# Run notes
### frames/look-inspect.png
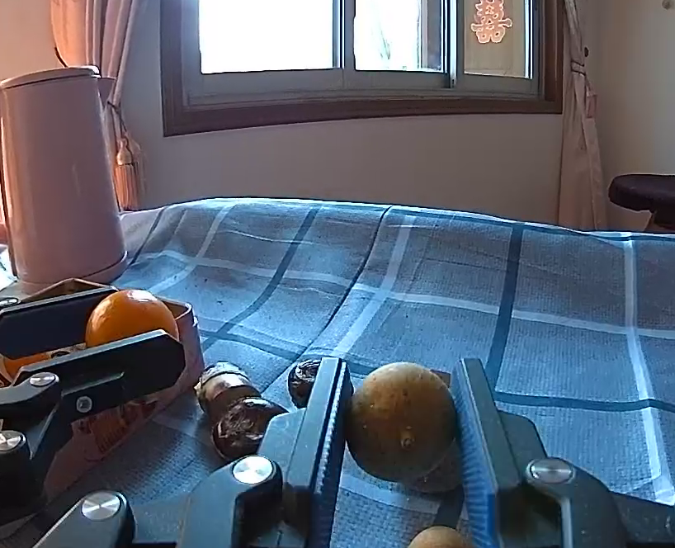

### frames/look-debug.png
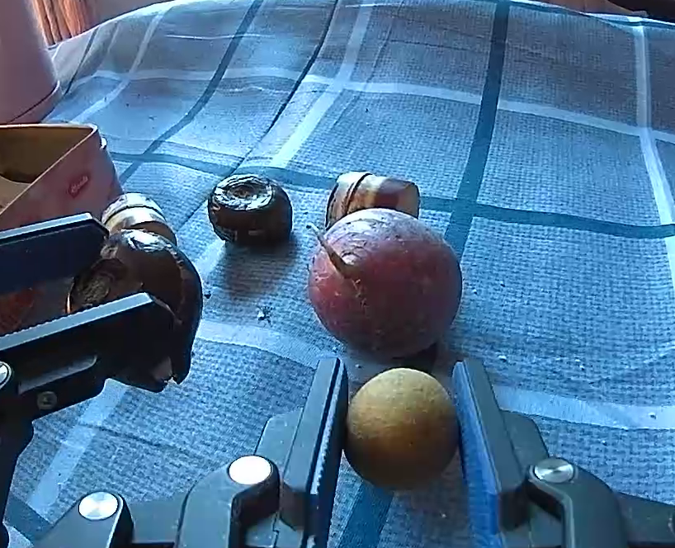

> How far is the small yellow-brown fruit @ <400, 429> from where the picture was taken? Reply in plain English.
Roughly 9.9cm.
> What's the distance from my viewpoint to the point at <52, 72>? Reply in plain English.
41.9cm, roughly.
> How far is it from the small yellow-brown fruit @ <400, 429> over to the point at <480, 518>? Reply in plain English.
It comes to 2.7cm.
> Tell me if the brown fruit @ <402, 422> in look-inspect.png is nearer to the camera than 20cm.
Yes.
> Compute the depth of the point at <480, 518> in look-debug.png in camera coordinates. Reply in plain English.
The camera is 7.6cm from the point at <480, 518> in look-debug.png.
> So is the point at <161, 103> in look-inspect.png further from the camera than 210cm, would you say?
No.
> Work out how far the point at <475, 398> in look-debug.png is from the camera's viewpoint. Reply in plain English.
Depth: 10.0cm.
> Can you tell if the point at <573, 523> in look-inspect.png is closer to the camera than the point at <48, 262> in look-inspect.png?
Yes.
